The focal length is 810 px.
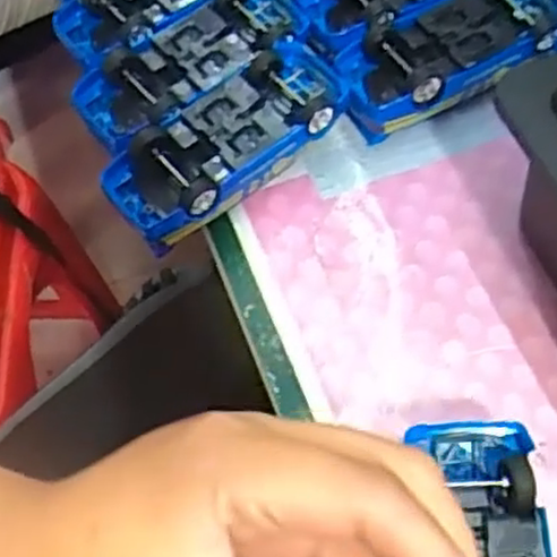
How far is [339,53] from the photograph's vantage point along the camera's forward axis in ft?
1.470

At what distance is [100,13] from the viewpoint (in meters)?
0.477

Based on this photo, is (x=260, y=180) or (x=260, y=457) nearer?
(x=260, y=457)

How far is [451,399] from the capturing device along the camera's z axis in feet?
1.260

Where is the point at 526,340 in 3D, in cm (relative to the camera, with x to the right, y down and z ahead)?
(12.2, 3.0, 40.0)

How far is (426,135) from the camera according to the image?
0.464m

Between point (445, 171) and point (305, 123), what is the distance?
0.294ft

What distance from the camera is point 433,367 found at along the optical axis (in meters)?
0.390

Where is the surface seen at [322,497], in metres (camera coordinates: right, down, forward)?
(0.010, 0.051, 0.190)

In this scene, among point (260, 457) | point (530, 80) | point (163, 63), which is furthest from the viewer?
point (163, 63)

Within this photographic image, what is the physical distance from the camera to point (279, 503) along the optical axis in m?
0.194

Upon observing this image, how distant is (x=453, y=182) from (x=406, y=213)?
0.112ft

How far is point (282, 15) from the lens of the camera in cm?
47.4

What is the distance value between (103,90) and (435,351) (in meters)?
0.227

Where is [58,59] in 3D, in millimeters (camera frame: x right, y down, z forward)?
(-383, -381, 1417)

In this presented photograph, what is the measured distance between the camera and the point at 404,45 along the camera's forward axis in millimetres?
459

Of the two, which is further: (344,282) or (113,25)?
(113,25)

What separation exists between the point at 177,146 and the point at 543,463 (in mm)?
233

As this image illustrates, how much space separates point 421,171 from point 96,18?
211 millimetres

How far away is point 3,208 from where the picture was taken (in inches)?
27.49

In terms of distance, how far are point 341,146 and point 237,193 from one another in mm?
78

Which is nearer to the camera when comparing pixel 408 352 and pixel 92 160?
pixel 408 352

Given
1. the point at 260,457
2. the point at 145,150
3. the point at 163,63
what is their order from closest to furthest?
the point at 260,457 < the point at 145,150 < the point at 163,63
